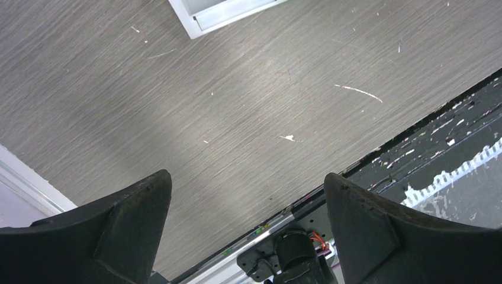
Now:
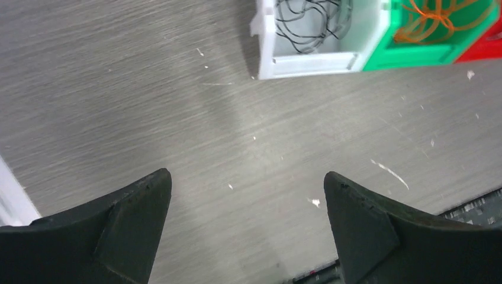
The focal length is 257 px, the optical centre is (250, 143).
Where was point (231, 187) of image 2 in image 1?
[206, 142]
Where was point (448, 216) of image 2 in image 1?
[434, 120]
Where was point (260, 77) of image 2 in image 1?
[191, 37]
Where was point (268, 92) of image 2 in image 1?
[210, 47]
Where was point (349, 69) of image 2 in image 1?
[277, 0]
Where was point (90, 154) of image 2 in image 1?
[83, 144]
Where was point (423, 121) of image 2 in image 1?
[382, 29]
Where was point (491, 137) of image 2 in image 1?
[470, 23]
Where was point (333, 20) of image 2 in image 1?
out of view
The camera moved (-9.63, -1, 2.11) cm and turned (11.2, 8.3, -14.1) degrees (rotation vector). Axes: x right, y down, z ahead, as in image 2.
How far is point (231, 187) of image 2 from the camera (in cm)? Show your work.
In image 1: (206, 142)
Lens distortion: small
With the camera's turn undone = (206, 142) rotated by (-11.2, -8.3, 14.1) degrees = (161, 177)
Disparity in x = 161 - 231 = -70 px
Pixels from centre = 161 - 250 = -89 px
Depth = (focal length · move right - pixels from centre · move ahead) / disparity = (257 · (-9.63) - (-89) · 2.11) / (-70) = (-2474.91 - (-187.79)) / (-70) = -2287.12 / (-70) = 32.7 cm
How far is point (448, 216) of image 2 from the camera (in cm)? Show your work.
In image 1: (434, 120)
Lens distortion: small
With the camera's turn undone = (434, 120) rotated by (-11.2, -8.3, 14.1) degrees = (380, 208)
Disparity in x = 380 - 448 = -68 px
Pixels from centre = 380 - 250 = 130 px
Depth = (focal length · move right - pixels from centre · move ahead) / disparity = (257 · (-9.63) - 130 · 2.11) / (-68) = (-2474.91 - 274.3) / (-68) = -2749.21 / (-68) = 40.4 cm
